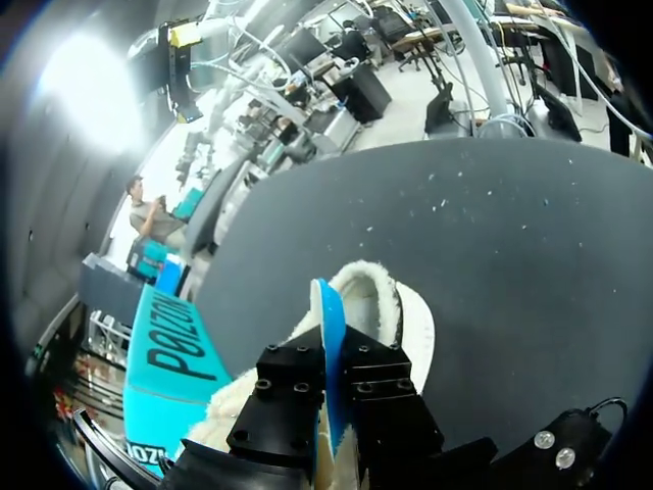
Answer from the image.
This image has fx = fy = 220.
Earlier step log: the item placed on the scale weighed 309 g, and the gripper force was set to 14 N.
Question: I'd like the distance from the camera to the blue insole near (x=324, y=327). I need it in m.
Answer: 0.097

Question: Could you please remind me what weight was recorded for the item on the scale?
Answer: The recorded weight was 309 g.

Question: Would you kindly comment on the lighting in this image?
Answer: The scene is brightly lit, with a strong white glare at the upper left.

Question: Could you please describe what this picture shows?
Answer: A black gripper holds a thin blue piece at a fluffy, cream-lined shoe on a dark table, with a turquoise box beside it and a cluttered lab where a person is sitting in the background.

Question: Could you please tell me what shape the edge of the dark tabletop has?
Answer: Curved and rounded

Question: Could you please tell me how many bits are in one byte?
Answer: There are eight bits in one byte.

